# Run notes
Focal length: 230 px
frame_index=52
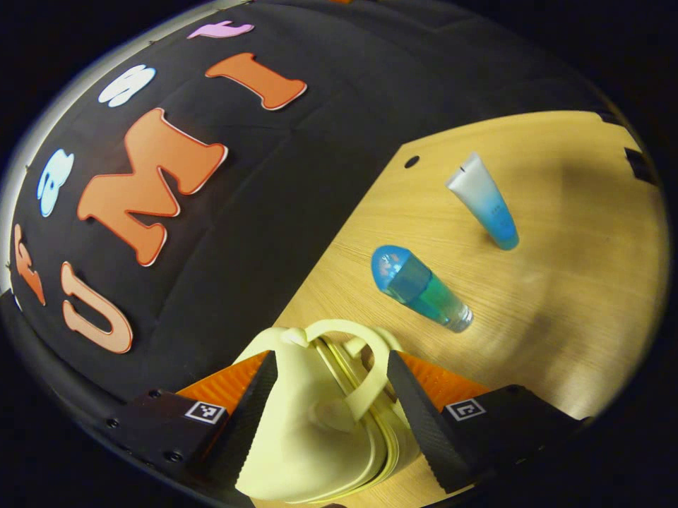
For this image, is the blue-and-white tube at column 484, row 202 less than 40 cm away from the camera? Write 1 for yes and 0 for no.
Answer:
1
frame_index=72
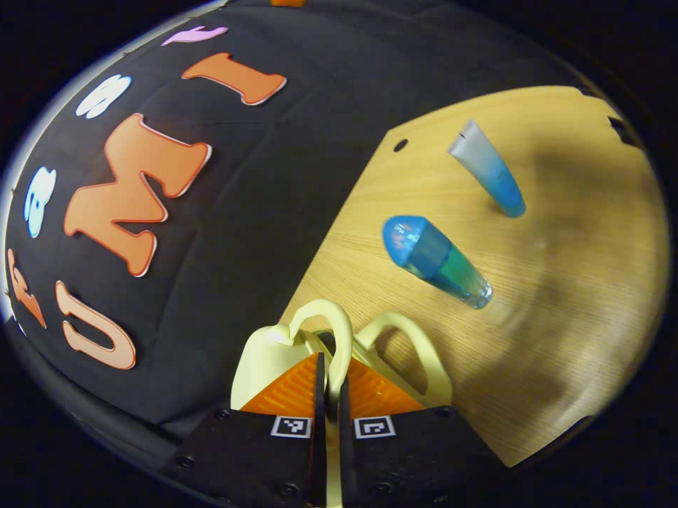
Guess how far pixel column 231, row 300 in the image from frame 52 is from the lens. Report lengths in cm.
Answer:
Around 60.2 cm
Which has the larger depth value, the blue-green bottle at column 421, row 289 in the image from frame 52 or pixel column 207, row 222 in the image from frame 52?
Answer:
Pixel column 207, row 222 in the image from frame 52
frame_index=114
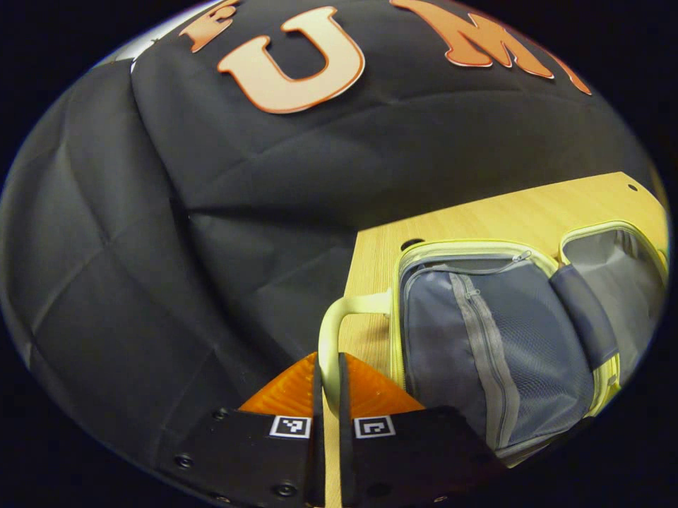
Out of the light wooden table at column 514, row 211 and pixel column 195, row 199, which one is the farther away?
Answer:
Pixel column 195, row 199
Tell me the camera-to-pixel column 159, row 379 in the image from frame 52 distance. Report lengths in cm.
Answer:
Around 50.0 cm
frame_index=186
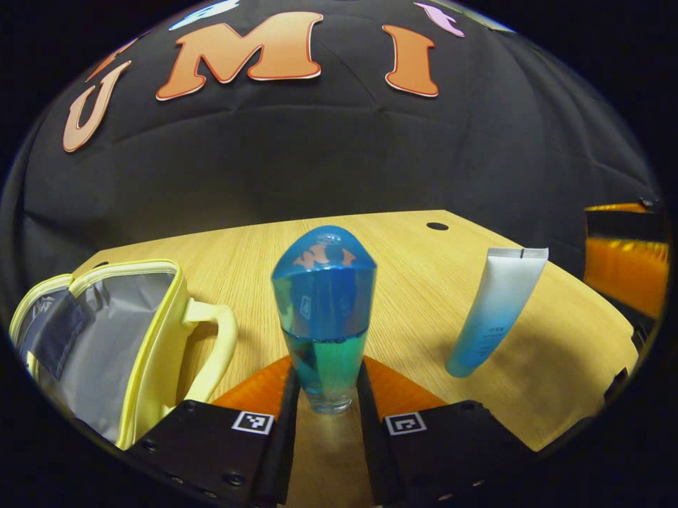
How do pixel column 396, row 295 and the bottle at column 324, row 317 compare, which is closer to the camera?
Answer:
The bottle at column 324, row 317
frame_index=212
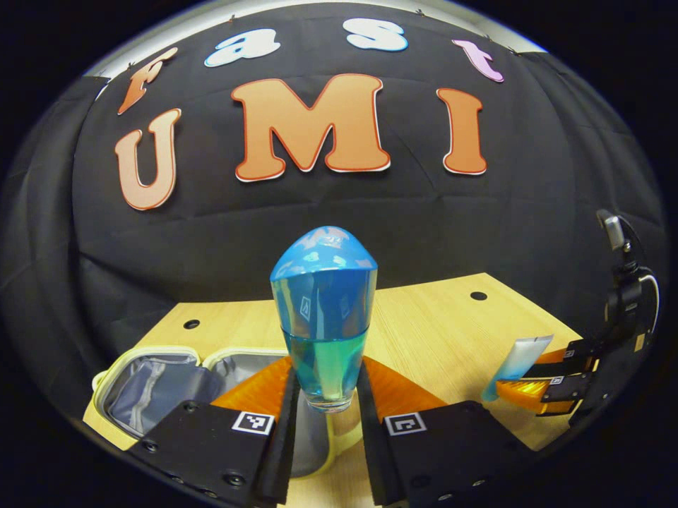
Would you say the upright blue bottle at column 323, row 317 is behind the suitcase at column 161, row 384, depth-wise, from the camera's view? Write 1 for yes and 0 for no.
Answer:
0
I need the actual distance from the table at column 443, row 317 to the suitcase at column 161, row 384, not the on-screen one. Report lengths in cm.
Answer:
Around 67.2 cm
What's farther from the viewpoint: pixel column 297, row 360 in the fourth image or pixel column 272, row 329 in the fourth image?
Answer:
Pixel column 272, row 329 in the fourth image
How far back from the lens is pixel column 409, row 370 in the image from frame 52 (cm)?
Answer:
Around 10.9 cm
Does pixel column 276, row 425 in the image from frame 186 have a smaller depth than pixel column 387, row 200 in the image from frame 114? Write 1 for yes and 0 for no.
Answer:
1
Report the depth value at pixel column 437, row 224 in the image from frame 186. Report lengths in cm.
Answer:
Around 51.6 cm
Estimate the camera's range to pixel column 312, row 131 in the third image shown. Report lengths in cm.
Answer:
Around 43.4 cm
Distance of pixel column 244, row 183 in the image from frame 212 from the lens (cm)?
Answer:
Around 49.6 cm
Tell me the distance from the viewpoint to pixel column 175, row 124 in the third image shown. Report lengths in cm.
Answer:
Around 39.7 cm
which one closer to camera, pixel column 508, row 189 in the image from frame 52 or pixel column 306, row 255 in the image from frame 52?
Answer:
Pixel column 508, row 189 in the image from frame 52
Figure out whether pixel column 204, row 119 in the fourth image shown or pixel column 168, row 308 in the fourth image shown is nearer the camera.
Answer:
Pixel column 168, row 308 in the fourth image shown
